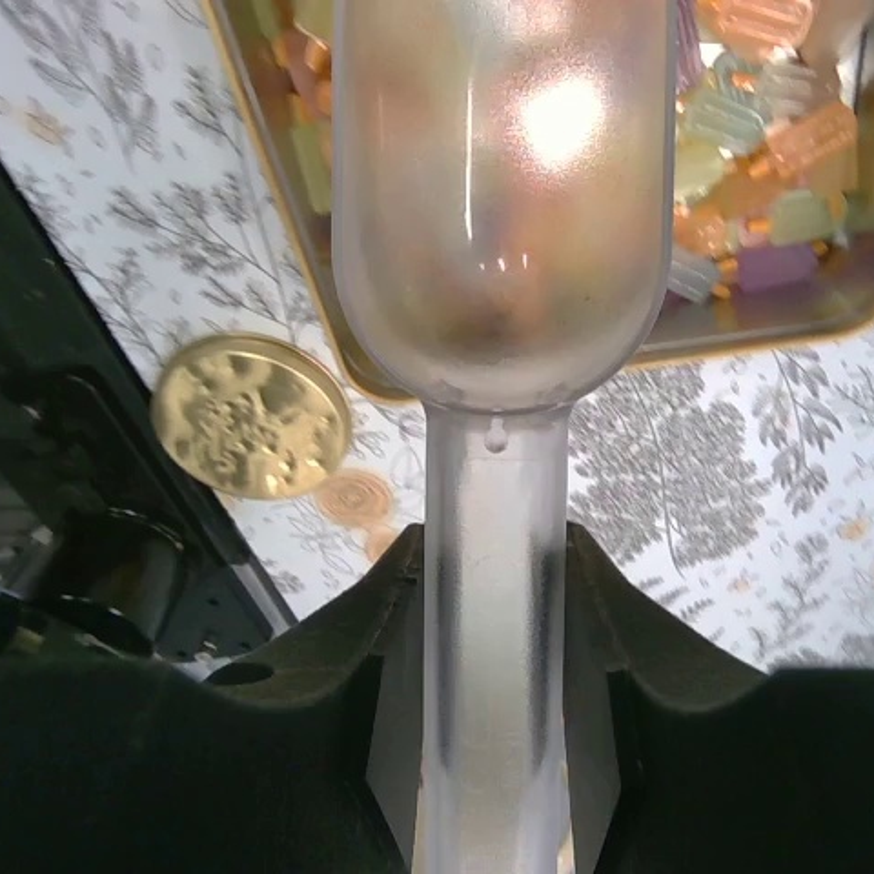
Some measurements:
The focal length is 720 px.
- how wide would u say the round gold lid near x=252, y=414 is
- Probably around 3.2 in.
